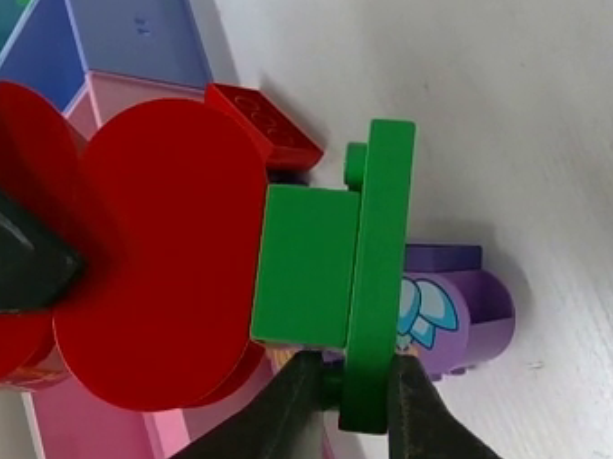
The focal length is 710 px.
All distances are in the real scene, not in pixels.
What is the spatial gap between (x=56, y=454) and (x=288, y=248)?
13.94 inches

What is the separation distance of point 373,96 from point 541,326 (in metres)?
0.131

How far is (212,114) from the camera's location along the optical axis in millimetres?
145

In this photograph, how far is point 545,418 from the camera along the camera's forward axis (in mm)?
260

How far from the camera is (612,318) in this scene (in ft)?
0.793

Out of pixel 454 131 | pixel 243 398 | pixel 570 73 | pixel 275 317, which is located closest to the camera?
pixel 275 317

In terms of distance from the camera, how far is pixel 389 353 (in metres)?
0.134

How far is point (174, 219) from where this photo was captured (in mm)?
143

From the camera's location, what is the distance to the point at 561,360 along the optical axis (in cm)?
25.6

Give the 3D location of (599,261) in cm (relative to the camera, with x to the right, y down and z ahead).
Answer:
(10.5, 1.1, 24.6)

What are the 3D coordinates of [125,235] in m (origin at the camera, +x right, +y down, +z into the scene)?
(-0.035, 0.002, 0.144)

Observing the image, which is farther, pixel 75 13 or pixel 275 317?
pixel 75 13

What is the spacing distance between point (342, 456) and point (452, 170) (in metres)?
0.151

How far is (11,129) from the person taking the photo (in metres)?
0.152

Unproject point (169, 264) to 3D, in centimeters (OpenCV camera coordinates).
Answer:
(-2.6, 0.7, 14.2)

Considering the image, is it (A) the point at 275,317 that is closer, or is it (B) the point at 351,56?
(A) the point at 275,317

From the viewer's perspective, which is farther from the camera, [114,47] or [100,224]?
[114,47]

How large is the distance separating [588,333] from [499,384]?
0.045 metres

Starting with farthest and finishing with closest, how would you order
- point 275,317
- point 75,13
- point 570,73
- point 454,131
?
point 75,13
point 454,131
point 570,73
point 275,317

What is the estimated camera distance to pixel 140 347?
141 millimetres

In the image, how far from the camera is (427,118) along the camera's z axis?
305 millimetres

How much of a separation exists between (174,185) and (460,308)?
0.141 meters

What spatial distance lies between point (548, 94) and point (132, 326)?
7.32 inches
